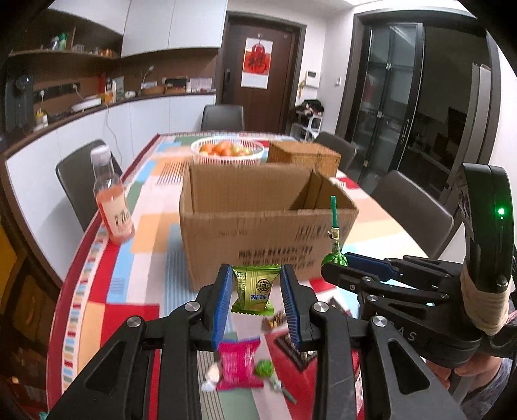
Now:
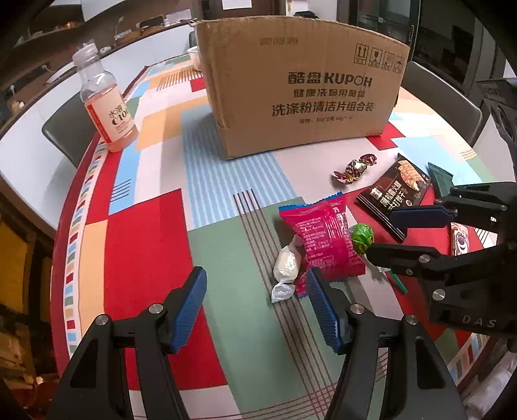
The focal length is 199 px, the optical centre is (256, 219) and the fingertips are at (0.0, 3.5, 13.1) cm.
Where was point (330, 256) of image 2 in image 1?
[236, 376]
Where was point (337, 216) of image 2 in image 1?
[247, 354]
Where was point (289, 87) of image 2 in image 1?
[239, 259]
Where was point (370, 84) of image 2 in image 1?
[311, 250]
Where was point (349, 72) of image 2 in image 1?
[291, 246]
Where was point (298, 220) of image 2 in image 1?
[224, 351]
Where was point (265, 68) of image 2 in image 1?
[222, 250]
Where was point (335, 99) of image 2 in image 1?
[277, 264]
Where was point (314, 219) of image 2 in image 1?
[232, 353]
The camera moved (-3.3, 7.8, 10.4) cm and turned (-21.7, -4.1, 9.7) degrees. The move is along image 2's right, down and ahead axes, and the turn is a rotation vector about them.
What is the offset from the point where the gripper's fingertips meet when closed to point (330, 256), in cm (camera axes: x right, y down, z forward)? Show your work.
Same point in image 1: (236, 376)
Lens distortion: large, but it mostly cancels out here
Without the rotation = (236, 376) rotated by (21.7, 4.1, -9.7) degrees = (269, 278)
Shift in x = 269 − 330 = -61 px
Pixels from centre = 269 − 256 = 13 px
Depth = (focal length × move right − pixels from centre × move ahead) / shift = (199 × (-3.3) − 13 × 10.4) / (-61) = (-656.7 − 135.2) / (-61) = -791.9 / (-61) = 13.0 cm
Right of the camera ≈ 5.2 cm
Down from the camera ≈ 2.5 cm
From the fingertips = (right, down, depth) − fingertips = (5.2, 2.5, 13.0) − (0.0, 3.5, 13.1) = (5.2, -1.0, -0.1) cm
If I closed now, would that point be between the fingertips? no
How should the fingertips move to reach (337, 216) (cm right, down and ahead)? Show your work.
Same point in image 1: (247, 354)
Lens distortion: large, but it mostly cancels out here
Without the rotation = (247, 354) rotated by (21.7, 4.1, -9.7) degrees = (275, 262)
Shift in x = 275 − 337 = -62 px
Pixels from centre = 275 − 256 = 19 px
Depth = (focal length × move right − pixels from centre × move ahead) / shift = (199 × (-3.3) − 19 × 10.4) / (-62) = (-656.7 − 197.6) / (-62) = -854.3 / (-62) = 13.8 cm
Right of the camera ≈ 5.9 cm
Down from the camera ≈ -0.2 cm
From the fingertips = (right, down, depth) − fingertips = (5.9, -0.2, 13.8) − (0.0, 3.5, 13.1) = (5.9, -3.7, 0.7) cm
If I closed now, would that point be between the fingertips? no
